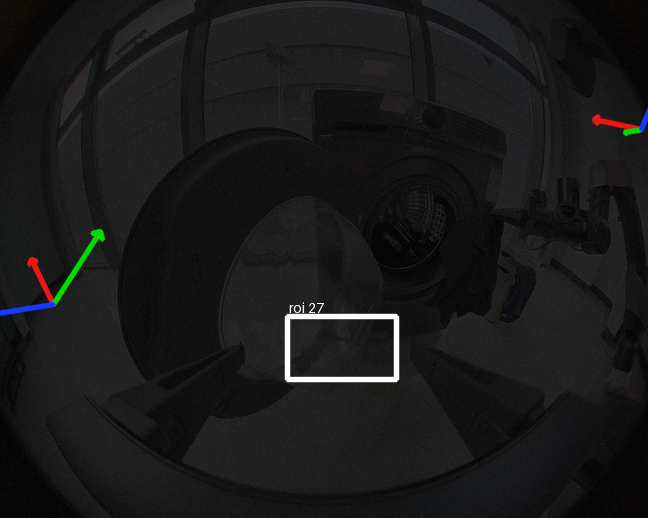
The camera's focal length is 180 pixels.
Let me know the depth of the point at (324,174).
23.6 cm
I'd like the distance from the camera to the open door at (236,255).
15.2 cm
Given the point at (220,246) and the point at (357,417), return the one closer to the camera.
The point at (220,246)
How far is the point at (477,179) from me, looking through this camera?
37.8 cm
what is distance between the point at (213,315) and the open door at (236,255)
6.0 cm
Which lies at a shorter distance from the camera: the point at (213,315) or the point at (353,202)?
The point at (213,315)
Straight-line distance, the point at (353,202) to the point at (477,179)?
40.3 cm
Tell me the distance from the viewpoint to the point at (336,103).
30.2 cm
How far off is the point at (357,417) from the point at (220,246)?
62.5 cm
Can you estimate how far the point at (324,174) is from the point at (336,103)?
22.7 cm
